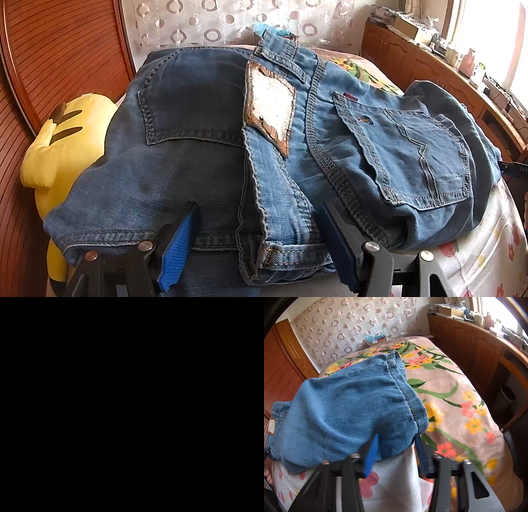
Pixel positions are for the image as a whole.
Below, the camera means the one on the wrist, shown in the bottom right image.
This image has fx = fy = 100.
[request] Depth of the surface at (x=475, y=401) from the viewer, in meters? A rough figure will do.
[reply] Approx. 0.4 meters.
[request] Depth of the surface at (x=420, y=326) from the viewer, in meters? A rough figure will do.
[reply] Approx. 1.6 meters.
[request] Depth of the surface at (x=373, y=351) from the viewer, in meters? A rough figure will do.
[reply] Approx. 1.1 meters.
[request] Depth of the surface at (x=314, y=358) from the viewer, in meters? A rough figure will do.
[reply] Approx. 1.7 meters.
